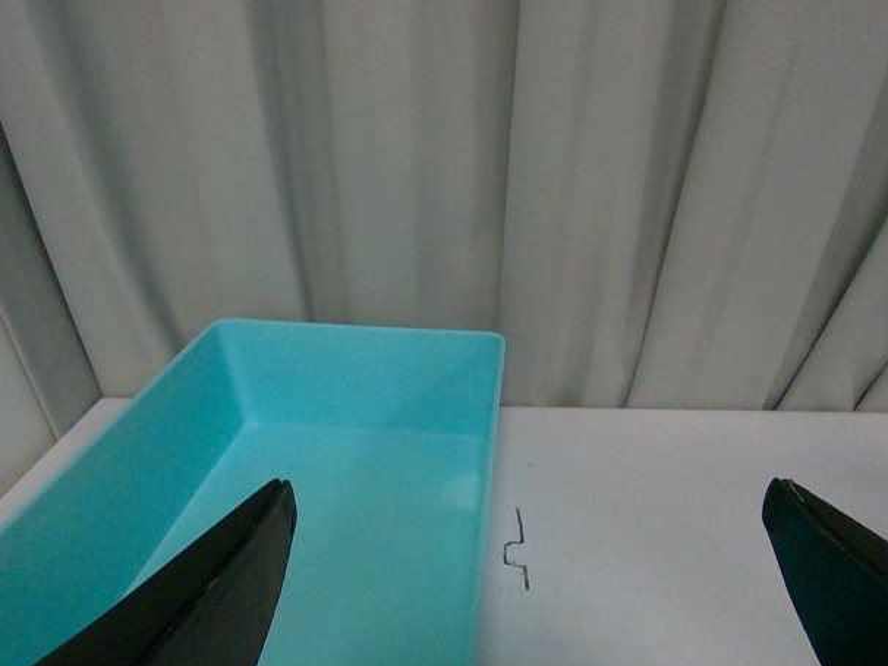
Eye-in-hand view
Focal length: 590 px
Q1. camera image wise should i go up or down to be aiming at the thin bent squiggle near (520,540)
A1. down

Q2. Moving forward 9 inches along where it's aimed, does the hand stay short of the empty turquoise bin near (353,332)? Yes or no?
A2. yes

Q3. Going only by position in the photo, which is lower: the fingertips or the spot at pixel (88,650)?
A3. the spot at pixel (88,650)

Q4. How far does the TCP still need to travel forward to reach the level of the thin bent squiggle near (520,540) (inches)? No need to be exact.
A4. around 9 inches

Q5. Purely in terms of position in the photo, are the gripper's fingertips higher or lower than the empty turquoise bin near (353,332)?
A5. lower

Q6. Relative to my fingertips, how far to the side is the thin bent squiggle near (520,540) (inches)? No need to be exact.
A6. 1 inch right

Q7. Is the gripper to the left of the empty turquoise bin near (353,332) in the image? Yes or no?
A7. no

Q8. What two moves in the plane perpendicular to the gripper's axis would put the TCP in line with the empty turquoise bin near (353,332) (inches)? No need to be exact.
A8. left by 4 inches, down by 6 inches

